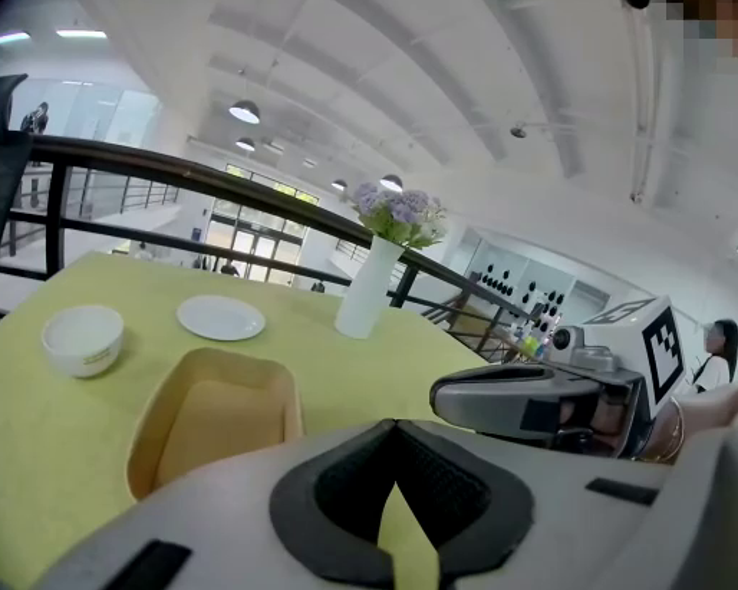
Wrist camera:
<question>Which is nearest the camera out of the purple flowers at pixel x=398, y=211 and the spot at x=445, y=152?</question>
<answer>It looks like the purple flowers at pixel x=398, y=211 is nearer.</answer>
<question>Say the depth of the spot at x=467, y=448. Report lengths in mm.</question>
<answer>It's 65 mm away.</answer>
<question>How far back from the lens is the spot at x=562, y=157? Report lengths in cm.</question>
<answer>Close to 233.5 cm.</answer>
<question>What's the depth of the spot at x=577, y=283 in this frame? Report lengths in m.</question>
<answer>Estimated at 3.650 m.</answer>
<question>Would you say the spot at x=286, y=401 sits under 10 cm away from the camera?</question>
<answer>No</answer>
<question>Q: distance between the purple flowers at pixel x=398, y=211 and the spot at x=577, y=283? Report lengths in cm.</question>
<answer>About 570.4 cm, straight-line.</answer>
